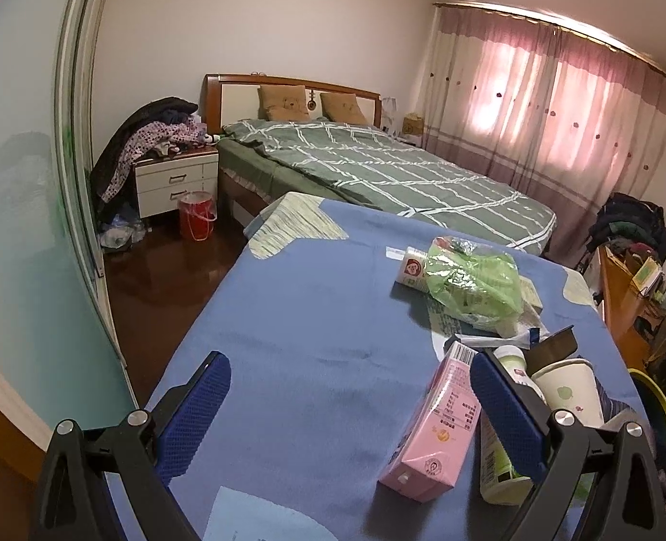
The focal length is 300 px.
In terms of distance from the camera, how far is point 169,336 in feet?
3.75

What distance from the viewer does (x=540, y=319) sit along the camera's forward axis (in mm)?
347

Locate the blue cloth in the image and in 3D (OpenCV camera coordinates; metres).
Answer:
(301,323), at (-0.031, 0.053, 0.290)

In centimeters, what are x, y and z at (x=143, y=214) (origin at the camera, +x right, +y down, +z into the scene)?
(-122.3, -36.2, 160.3)

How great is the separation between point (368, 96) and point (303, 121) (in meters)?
1.08

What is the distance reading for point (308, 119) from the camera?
223.5 centimetres

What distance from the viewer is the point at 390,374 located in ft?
0.83

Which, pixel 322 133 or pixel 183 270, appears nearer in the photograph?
pixel 183 270

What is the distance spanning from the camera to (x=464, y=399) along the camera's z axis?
0.585 feet

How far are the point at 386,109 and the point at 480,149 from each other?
1.17 meters

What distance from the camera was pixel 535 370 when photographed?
230 mm

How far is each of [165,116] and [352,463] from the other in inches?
79.35

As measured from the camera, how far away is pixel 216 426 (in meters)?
0.18

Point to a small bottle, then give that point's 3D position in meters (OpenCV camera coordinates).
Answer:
(410, 268), at (0.092, -0.003, 0.345)

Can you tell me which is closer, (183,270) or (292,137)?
(183,270)

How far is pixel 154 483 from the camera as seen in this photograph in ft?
0.14

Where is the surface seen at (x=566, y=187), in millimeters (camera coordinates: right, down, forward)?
(2315, -840, 2188)

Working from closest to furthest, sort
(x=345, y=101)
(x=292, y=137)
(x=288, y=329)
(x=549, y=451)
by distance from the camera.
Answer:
(x=549, y=451) → (x=288, y=329) → (x=292, y=137) → (x=345, y=101)

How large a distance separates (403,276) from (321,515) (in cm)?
27.4
